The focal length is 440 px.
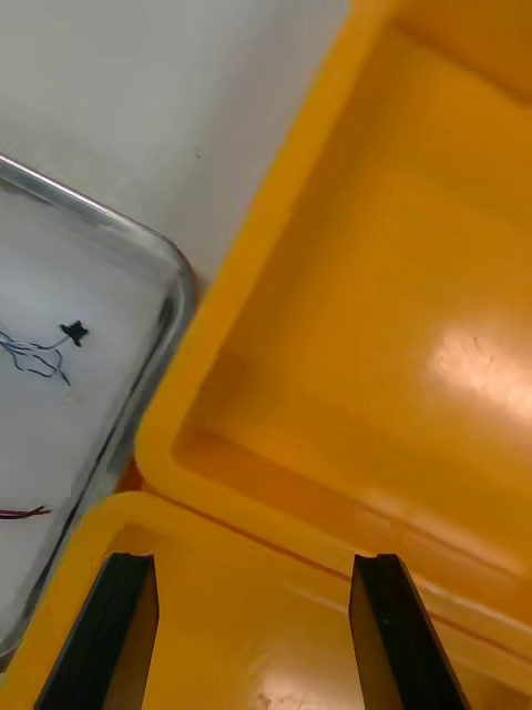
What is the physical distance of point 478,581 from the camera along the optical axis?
245 millimetres

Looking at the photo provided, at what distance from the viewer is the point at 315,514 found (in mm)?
223

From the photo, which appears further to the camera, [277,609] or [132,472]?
[277,609]

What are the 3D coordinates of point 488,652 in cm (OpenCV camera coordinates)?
(11.6, 14.9, 21.6)

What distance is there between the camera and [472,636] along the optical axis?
21.5cm

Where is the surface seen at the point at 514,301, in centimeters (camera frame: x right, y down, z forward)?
(16.1, -3.3, 27.1)

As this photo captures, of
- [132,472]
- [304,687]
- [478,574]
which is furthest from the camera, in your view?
[304,687]

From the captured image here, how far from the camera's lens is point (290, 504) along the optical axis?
0.22 meters

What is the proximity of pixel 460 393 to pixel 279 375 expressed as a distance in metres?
0.12

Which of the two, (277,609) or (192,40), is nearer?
(192,40)

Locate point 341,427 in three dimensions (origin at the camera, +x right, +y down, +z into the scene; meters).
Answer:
(0.052, 0.045, 0.268)

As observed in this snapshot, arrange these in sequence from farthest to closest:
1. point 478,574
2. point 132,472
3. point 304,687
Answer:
point 304,687 > point 478,574 > point 132,472

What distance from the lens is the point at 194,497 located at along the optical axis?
199 millimetres

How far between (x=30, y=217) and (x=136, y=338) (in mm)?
89

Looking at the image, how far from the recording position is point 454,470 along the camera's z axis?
10.89 inches

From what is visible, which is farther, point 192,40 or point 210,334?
point 192,40

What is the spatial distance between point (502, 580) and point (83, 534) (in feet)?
0.81

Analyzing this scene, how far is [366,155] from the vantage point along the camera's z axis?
0.26m

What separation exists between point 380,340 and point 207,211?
5.07 inches

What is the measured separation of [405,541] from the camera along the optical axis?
256 millimetres

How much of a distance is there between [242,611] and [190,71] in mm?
326

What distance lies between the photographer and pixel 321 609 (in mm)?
276

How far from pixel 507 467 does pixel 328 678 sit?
0.18 metres
